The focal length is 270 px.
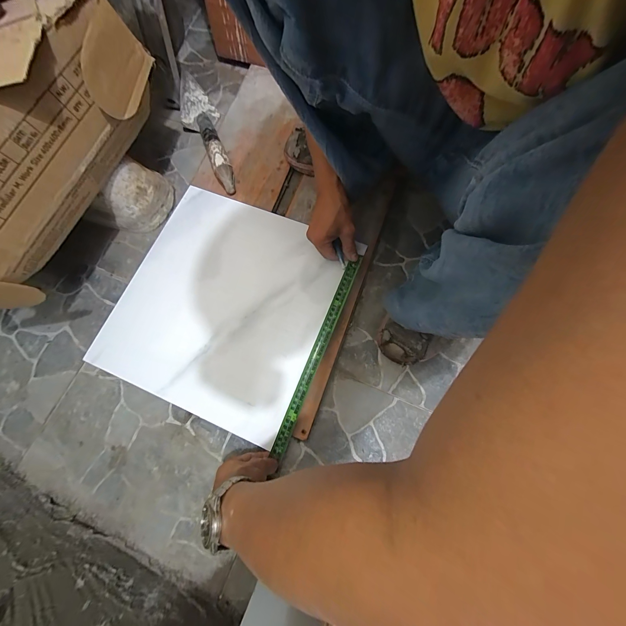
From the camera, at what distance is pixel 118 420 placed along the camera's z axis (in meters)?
0.477

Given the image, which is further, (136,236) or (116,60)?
(136,236)

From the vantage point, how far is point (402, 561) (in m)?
0.093

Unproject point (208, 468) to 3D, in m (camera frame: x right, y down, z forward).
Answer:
(-0.176, 0.263, 0.453)

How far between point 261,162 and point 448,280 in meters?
0.530

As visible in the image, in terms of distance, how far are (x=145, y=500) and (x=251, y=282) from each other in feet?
1.327

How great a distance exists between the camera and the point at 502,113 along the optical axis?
252mm

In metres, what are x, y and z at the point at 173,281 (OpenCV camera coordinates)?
(-0.273, -0.061, 0.525)

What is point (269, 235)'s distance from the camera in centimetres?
53.7

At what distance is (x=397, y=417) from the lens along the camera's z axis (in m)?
0.457

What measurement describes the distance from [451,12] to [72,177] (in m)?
0.505

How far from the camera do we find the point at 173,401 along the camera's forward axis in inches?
18.06

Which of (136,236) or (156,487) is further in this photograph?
(136,236)

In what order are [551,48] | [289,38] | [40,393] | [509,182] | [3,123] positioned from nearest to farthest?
[509,182]
[551,48]
[289,38]
[3,123]
[40,393]

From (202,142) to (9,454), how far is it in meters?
0.715

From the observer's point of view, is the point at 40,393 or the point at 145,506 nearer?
the point at 145,506

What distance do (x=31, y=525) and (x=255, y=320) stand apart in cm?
43.6

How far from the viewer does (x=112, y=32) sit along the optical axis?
378mm

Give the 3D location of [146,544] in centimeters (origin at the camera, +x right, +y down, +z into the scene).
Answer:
(-26.1, 36.2, 42.0)

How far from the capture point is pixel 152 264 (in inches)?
20.86

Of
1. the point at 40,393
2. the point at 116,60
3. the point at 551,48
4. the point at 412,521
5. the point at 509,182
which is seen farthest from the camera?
the point at 40,393

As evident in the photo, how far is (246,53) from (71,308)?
69.9cm

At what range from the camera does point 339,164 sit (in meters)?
0.384
